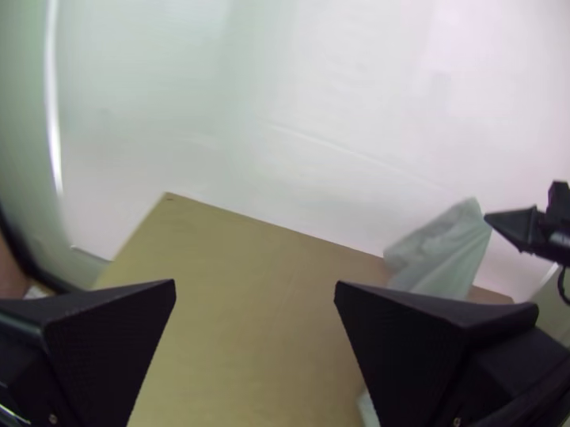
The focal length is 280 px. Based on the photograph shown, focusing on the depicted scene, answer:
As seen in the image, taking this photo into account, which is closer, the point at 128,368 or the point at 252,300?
the point at 128,368

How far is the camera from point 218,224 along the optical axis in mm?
586

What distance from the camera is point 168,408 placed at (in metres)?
0.266

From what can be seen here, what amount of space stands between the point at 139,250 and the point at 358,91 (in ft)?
1.706

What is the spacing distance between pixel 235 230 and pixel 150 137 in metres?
0.296

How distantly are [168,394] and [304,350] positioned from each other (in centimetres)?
22.5

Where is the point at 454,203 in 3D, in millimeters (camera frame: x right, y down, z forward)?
(431, -26, 599)

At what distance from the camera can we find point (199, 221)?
57.9 centimetres

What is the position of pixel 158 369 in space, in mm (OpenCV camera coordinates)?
(-171, 221, 307)

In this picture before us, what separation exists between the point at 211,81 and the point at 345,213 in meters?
0.418

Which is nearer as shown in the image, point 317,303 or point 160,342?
point 160,342

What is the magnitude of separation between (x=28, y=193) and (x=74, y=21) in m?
0.686

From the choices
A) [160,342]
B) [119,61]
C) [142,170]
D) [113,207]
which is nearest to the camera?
[160,342]

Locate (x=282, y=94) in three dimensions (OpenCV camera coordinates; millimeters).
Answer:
(-2, -233, 499)

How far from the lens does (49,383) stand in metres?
0.029

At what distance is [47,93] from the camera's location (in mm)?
486

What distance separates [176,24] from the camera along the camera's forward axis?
41.7 centimetres

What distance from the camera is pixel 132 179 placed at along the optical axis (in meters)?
0.625

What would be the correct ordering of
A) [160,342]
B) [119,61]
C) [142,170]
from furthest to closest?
[142,170] → [119,61] → [160,342]

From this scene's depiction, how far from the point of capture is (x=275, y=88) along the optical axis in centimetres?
49.3

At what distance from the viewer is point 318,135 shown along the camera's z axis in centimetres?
54.2

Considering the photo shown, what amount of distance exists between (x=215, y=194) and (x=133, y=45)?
1.329 feet

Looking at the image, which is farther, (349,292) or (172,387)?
(172,387)
